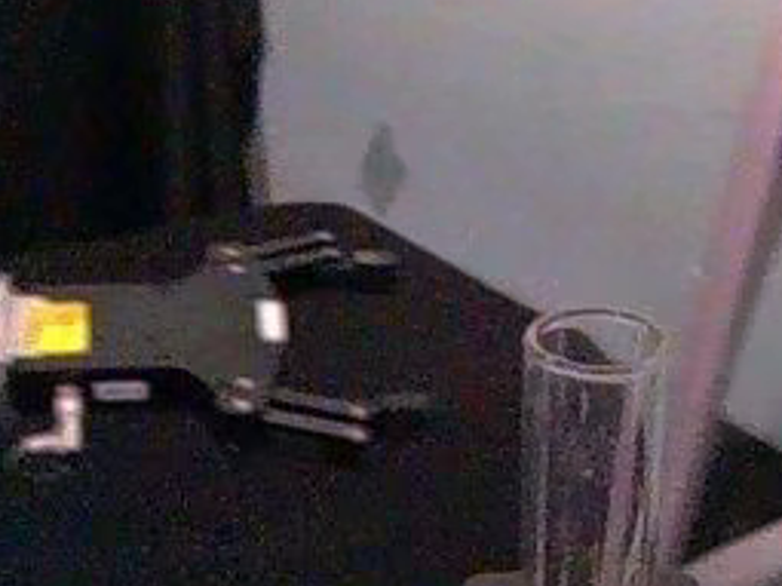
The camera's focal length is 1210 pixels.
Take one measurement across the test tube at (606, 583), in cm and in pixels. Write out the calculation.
Real size ≈ 1.4 cm
Opposite edges: (531, 580), (650, 585)
Apparent size = √((650 − 531)² + (585 − 580)²) = 119 px
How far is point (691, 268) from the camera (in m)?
0.686
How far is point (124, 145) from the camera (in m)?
1.082
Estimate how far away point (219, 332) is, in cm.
45.5
